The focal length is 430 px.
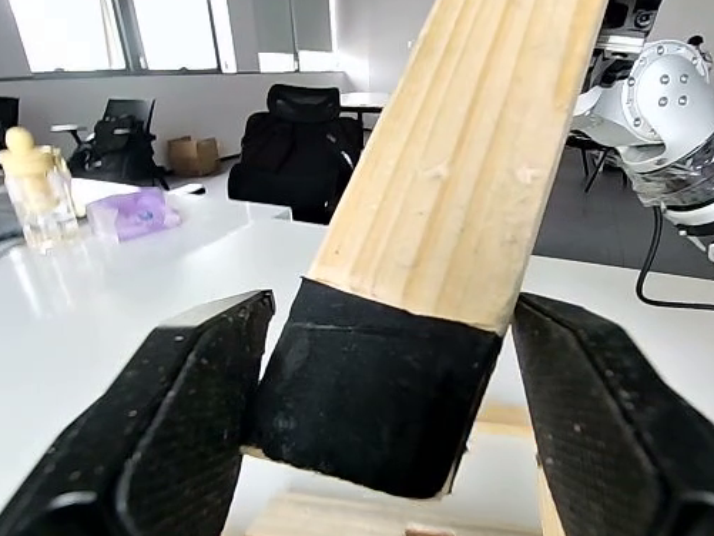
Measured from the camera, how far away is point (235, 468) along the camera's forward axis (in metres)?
0.08

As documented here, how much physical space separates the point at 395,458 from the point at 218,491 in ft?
0.10

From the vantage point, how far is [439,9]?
0.391ft

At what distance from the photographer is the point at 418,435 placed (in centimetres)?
7.9

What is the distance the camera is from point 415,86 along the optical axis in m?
0.11

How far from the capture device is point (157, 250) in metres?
0.74

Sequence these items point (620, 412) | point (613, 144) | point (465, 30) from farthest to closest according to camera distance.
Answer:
point (613, 144), point (465, 30), point (620, 412)

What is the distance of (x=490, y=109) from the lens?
10.3 cm

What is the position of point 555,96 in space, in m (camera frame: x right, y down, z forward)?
(0.047, -0.040, 0.101)

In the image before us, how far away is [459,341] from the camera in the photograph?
8.3 centimetres

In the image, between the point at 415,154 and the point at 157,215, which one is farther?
the point at 157,215

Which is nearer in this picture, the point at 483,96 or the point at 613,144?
the point at 483,96

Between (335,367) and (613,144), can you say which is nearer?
(335,367)

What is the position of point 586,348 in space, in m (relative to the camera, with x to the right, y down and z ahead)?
(0.035, 0.012, 0.065)

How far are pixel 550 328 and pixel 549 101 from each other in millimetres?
57

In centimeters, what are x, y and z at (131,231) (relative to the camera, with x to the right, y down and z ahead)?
(-39.0, -6.3, 77.7)

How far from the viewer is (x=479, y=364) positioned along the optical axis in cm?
8.2

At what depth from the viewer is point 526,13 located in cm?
11.1

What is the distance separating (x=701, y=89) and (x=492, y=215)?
277 mm

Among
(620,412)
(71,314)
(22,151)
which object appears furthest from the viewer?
(22,151)

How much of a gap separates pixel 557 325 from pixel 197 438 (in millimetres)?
61

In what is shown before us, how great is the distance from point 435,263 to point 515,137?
0.119 ft

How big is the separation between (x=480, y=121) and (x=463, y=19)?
0.111ft
